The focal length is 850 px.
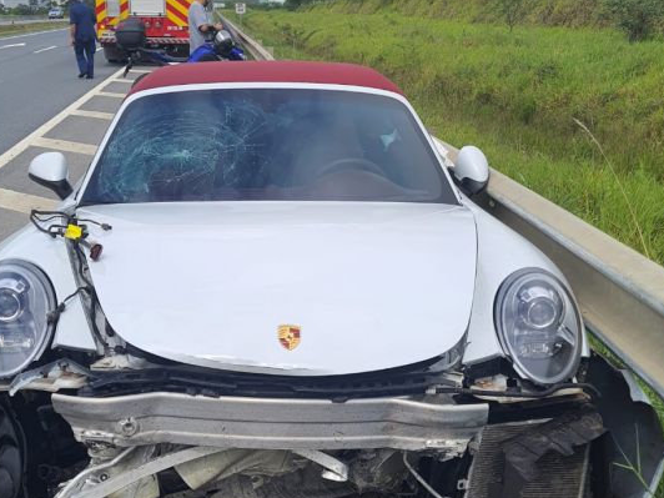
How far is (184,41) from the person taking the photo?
22463 millimetres

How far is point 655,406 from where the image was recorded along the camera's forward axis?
328 cm

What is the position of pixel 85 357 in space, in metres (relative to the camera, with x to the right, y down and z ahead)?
(-0.76, 0.33, 2.59)

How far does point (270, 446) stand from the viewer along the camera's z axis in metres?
2.29

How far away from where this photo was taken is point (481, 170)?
3.95 metres

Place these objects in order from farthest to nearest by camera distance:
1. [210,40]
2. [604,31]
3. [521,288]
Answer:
1. [604,31]
2. [210,40]
3. [521,288]

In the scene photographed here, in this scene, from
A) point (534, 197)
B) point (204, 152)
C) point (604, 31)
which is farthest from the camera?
point (604, 31)

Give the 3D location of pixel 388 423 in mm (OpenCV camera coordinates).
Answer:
(156, 482, 2347)

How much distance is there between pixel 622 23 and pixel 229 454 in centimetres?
1392

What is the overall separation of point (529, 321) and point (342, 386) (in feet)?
2.22

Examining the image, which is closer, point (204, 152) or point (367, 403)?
point (367, 403)

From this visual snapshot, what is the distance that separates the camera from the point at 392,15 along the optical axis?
1463 inches

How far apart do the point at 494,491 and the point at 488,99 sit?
10.3 m

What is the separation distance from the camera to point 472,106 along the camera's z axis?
12.5 meters

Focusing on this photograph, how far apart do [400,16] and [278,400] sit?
114 feet

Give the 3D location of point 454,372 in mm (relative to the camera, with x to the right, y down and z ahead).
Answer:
(366, 368, 2546)

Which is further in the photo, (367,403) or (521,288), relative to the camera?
(521,288)

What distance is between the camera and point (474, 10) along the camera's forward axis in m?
29.6

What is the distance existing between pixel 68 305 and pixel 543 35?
54.7 feet

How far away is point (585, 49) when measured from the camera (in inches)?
521

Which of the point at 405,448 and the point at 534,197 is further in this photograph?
the point at 534,197

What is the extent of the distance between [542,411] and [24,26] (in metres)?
55.5

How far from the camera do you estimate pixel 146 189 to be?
11.8 ft
